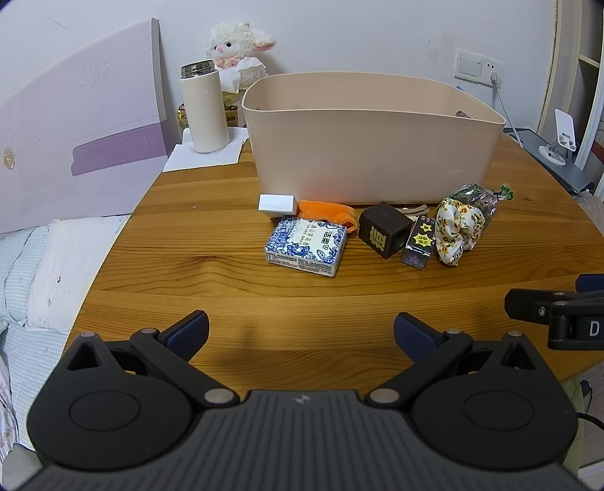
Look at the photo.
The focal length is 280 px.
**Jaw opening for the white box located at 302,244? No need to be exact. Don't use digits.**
sixty-six millimetres

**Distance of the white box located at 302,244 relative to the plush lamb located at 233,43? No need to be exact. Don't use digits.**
five hundred nineteen millimetres

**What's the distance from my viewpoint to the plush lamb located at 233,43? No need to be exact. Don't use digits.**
four hundred eighty-four millimetres

